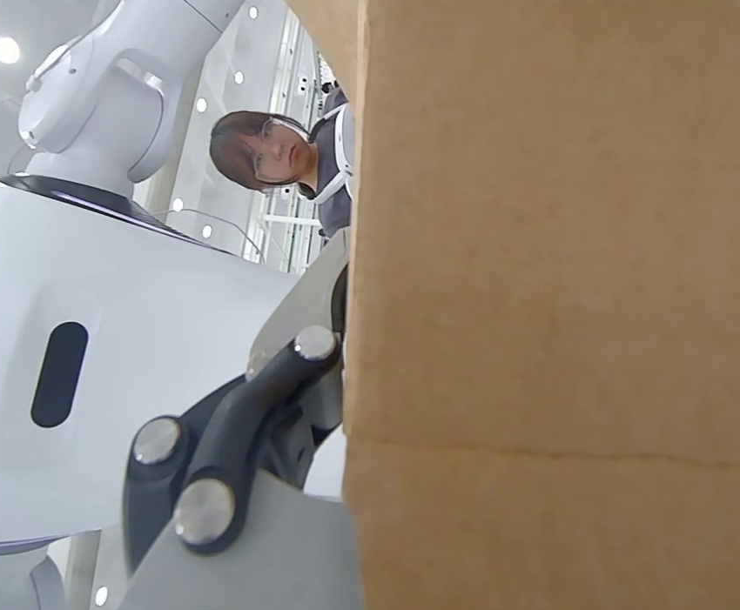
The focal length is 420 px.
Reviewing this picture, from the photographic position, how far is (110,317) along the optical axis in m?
0.309

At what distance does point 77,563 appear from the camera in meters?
3.821

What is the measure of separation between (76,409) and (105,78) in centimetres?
27.7

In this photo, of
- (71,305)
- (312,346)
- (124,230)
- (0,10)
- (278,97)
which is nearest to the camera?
(312,346)

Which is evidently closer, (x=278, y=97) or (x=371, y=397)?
(x=371, y=397)

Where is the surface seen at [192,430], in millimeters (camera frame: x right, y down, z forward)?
(-32, 22, 80)

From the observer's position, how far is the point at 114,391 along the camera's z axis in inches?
12.28

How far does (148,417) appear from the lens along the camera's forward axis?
1.068 ft

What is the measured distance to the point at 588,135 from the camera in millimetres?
56

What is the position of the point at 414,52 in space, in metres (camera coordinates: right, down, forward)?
(0.007, -0.039, 0.058)

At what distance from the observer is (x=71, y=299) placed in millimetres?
296

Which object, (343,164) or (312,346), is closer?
(312,346)

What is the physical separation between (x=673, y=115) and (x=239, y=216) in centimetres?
522.4

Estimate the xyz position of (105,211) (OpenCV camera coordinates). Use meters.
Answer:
(-0.222, -0.077, 0.337)

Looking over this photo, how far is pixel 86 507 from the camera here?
0.320 meters

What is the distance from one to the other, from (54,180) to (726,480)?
0.453m

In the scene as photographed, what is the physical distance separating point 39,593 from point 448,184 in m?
0.507

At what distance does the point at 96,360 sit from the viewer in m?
0.305

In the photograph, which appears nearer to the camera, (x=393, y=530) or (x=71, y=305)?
(x=393, y=530)

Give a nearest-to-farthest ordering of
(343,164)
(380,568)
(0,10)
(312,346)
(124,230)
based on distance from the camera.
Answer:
(380,568) < (312,346) < (124,230) < (343,164) < (0,10)

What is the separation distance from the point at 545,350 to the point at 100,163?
44.4 centimetres

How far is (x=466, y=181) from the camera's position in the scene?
57 mm

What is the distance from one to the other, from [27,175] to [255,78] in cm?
517.9
